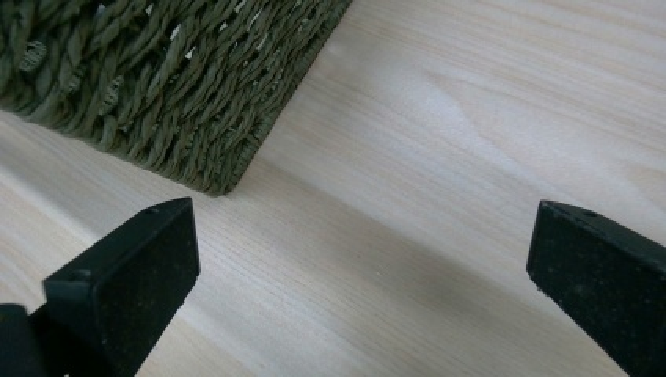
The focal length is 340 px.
**Does the spot at (377, 29) or the spot at (586, 242) sit farther from the camera?**
the spot at (377, 29)

**I want to know how far the spot at (377, 29) is from the spot at (178, 245). [mm]**
136 millimetres

**Do you think the spot at (107, 25) or the spot at (413, 183) is closer to the camera?**
the spot at (107, 25)

